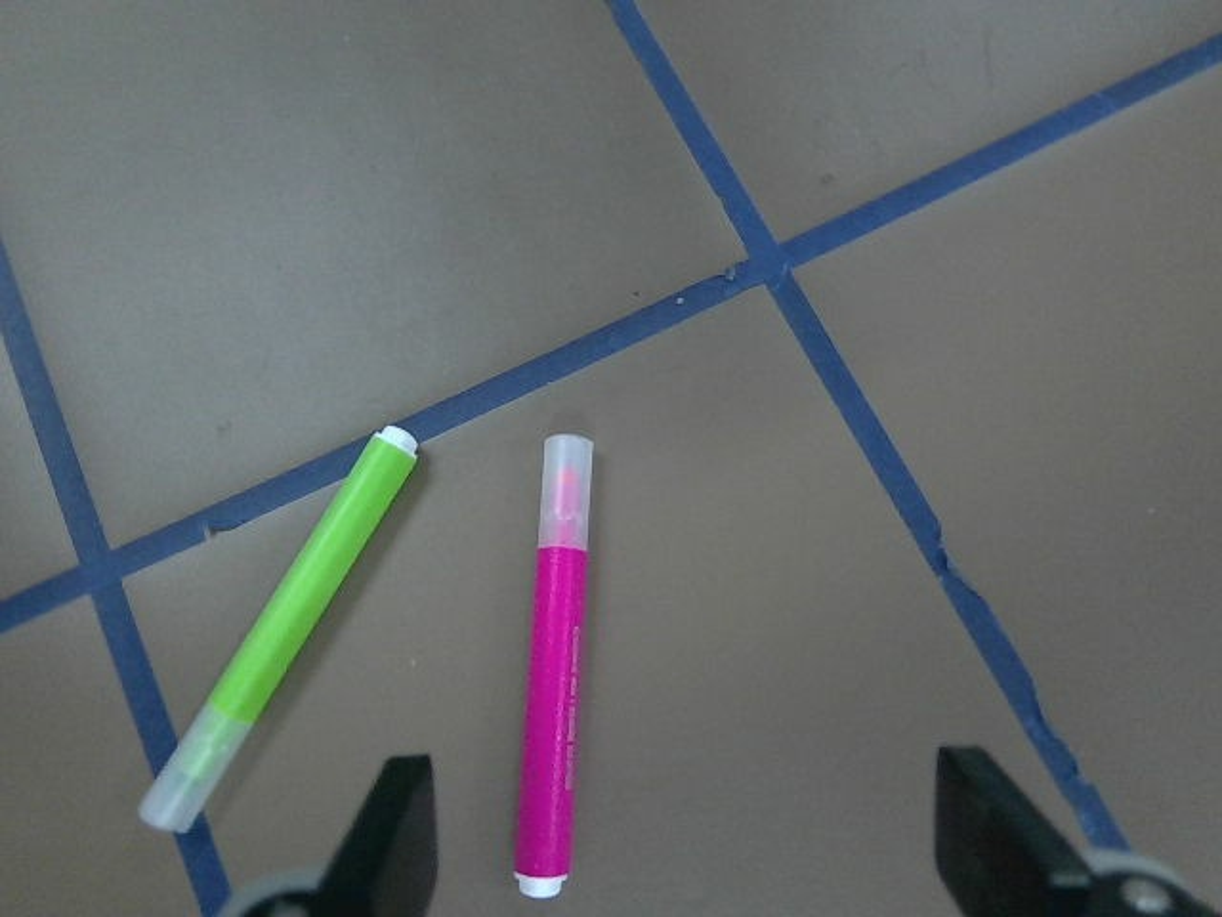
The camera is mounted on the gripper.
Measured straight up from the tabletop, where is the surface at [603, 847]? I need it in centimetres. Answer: The surface at [603, 847] is 0.0 cm above the tabletop.
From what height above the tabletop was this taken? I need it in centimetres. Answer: The camera is 27.9 cm above the tabletop.
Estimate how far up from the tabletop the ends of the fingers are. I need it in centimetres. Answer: To bring its tips level with the tabletop, the hand must descend 11.0 cm.
